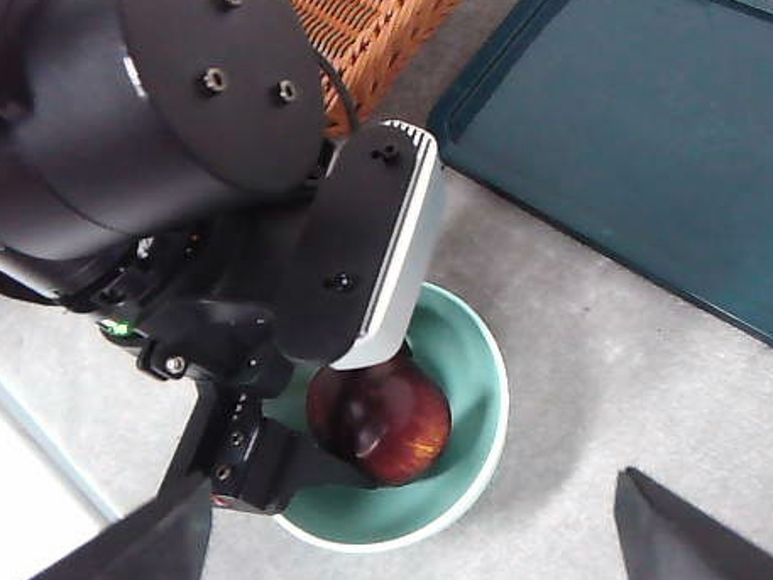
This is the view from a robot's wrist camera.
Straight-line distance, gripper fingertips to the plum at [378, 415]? The distance separating the plum at [378, 415] from the fingertips is 19.4 cm.
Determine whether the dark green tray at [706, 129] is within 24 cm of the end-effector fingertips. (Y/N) N.
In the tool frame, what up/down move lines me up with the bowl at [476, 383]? In the end effector's frame, the vertical correction needed to align with the bowl at [476, 383] is 7.8 cm down.
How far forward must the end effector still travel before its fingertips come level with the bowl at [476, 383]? The gripper's remaining advance to be level with the bowl at [476, 383] is 19.6 cm.
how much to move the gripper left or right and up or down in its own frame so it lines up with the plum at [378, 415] In gripper coordinates, pointing the fingers straight at the plum at [378, 415] calls for a shift of 1.5 cm left and 8.2 cm down.
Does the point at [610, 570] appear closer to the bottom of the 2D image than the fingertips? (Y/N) Y.
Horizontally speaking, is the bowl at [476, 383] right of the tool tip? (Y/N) Y.
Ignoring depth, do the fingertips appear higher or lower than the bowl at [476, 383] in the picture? In the picture, the fingertips appear lower than the bowl at [476, 383].
